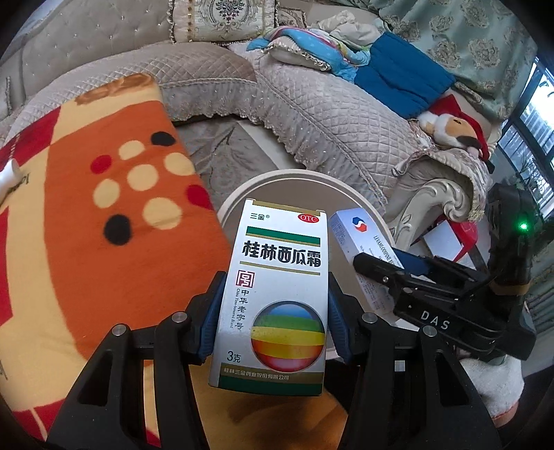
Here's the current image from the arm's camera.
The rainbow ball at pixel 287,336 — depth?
around 3.3 in
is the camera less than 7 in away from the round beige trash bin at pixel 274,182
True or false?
false
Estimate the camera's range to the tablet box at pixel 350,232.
around 7.4 in
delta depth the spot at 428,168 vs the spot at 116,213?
around 11.7 in
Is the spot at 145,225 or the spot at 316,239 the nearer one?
the spot at 316,239
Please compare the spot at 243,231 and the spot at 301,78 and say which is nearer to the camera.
the spot at 243,231
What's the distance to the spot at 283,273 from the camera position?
around 4.0 in
